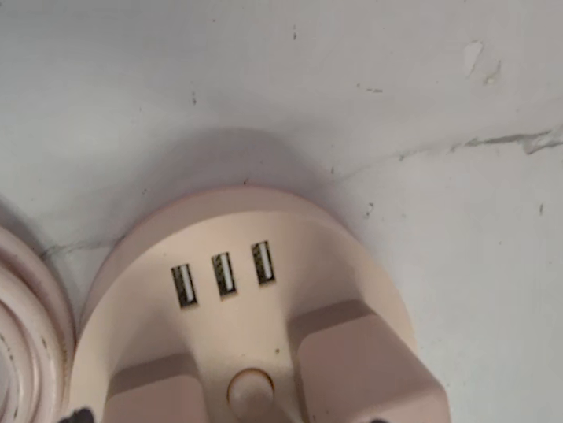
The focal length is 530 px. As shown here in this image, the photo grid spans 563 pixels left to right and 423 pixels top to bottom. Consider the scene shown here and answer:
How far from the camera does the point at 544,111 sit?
198 millimetres

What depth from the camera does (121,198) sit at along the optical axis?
0.17 metres

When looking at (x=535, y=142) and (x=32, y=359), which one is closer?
(x=32, y=359)

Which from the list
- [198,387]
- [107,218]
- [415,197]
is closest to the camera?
[198,387]

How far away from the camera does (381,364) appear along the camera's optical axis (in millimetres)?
135

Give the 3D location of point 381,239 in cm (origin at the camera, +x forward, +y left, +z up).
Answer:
(19.5, -3.4, -0.8)

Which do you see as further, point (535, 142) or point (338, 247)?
point (535, 142)

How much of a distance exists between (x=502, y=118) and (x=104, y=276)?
5.69 inches

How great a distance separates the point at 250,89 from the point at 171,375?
0.277 ft

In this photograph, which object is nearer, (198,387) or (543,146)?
(198,387)

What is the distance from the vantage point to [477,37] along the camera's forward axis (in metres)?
0.18

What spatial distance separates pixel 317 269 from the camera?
161 millimetres

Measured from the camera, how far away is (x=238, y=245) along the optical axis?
0.506 ft

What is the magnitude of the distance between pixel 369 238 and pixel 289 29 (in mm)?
74

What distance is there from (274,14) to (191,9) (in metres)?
0.03

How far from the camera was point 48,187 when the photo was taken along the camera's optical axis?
6.40 inches

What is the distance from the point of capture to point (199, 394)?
0.14 m

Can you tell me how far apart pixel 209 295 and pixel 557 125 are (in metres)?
0.14

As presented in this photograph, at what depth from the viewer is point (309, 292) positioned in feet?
0.53

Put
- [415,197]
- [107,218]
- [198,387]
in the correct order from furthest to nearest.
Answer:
1. [415,197]
2. [107,218]
3. [198,387]

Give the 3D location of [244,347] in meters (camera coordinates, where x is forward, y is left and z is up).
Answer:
(0.161, 0.012, -0.037)

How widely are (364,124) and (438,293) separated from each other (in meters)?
0.07

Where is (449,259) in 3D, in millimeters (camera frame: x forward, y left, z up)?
(203, -60, -15)
